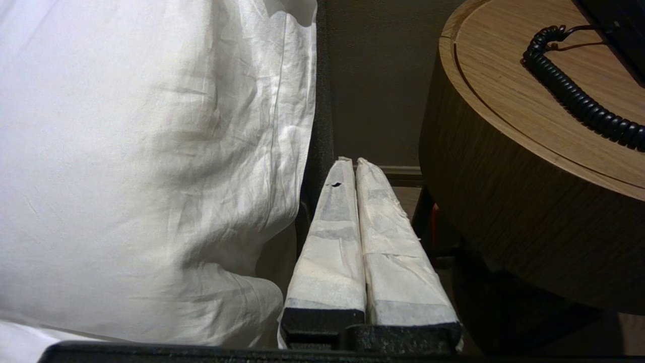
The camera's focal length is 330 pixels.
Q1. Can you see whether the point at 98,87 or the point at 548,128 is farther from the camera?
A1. point at 548,128

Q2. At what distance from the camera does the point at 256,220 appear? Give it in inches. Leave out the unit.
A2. 9.9

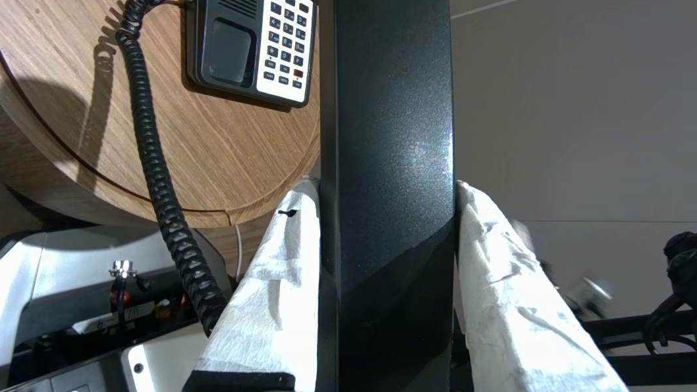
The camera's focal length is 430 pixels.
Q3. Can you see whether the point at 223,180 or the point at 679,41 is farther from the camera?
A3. point at 679,41

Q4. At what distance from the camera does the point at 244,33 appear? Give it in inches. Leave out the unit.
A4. 17.2

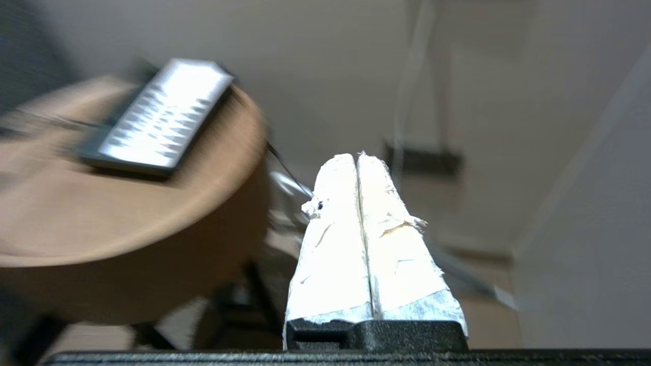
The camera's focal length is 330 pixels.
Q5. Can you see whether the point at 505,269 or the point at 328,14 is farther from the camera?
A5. point at 505,269

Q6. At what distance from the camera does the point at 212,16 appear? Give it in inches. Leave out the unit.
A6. 23.6

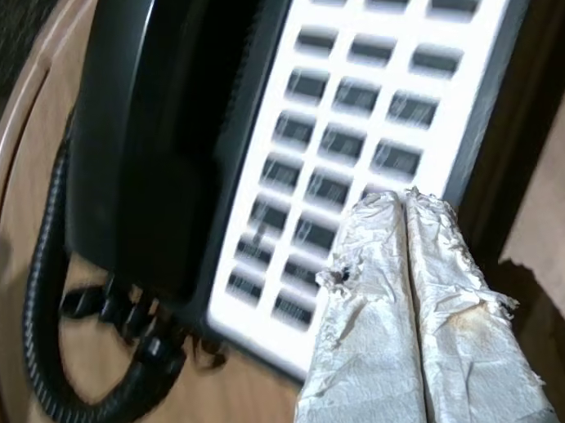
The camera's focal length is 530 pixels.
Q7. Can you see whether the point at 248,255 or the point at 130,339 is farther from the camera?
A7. point at 130,339

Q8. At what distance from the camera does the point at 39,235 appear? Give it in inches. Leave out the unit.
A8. 11.9

